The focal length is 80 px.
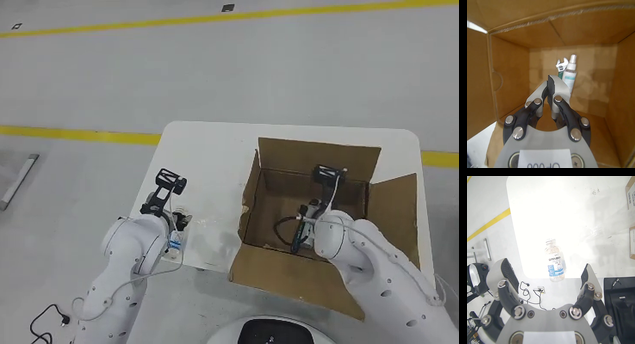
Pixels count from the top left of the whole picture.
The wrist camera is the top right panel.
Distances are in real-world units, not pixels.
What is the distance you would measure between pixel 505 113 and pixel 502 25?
0.719 ft

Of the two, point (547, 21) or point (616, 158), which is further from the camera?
point (616, 158)

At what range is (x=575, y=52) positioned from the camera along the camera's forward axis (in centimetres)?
23.5

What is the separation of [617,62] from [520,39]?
0.260 metres

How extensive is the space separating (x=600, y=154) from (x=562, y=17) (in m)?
0.260

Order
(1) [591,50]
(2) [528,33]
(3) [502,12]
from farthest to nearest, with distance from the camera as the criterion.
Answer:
(1) [591,50] > (2) [528,33] > (3) [502,12]

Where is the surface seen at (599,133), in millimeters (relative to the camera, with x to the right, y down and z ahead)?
(123, 126, 190)

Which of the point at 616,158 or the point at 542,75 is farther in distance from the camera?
the point at 542,75

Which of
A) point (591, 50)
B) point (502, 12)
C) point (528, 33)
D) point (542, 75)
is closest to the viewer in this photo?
point (502, 12)

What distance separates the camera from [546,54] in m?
0.272

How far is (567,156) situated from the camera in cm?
4.8

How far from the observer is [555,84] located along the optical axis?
0.338ft

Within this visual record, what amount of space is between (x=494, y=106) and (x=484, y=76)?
8.1 cm

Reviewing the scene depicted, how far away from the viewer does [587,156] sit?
0.159ft

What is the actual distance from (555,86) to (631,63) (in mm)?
161

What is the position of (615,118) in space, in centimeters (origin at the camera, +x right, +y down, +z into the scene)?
(15.6, 8.4, 18.1)

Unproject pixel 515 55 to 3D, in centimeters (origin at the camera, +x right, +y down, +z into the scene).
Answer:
(-11.6, -9.2, 24.2)

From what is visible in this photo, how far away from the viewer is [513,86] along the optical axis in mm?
250

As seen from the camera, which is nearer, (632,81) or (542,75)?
(632,81)

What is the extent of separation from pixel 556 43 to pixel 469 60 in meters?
0.210

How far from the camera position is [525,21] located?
11.9 cm

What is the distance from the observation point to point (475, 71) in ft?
0.501

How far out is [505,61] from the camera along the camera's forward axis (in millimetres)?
215
